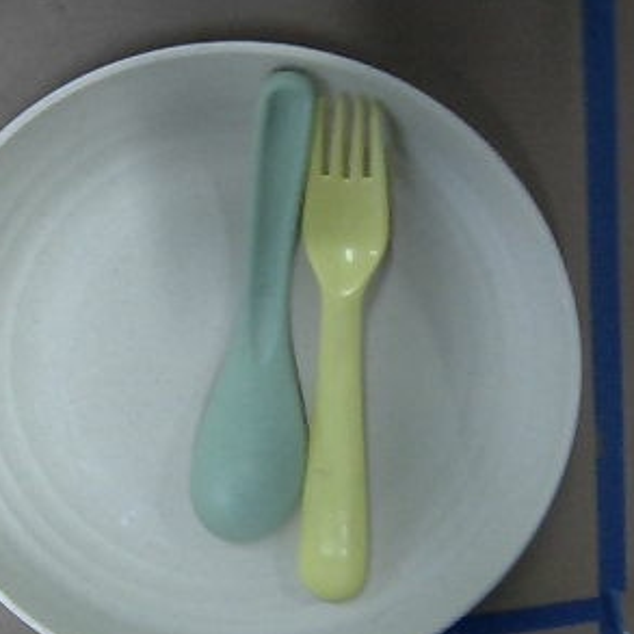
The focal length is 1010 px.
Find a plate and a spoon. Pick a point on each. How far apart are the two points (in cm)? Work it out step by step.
Plate: at (65, 323), depth: about 31.5 cm
Spoon: at (252, 431), depth: about 32.5 cm
Difference across the image: about 6.7 cm
Depth difference = 32.5 - 31.5 = 1.0 cm
Distance = sqrt(difference across the image^2 + depth difference^2) = sqrt(6.7^2 + 1.0^2) = 6.8 cm
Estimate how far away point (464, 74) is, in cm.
30.2
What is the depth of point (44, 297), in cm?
31.1
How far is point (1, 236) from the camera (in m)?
0.301
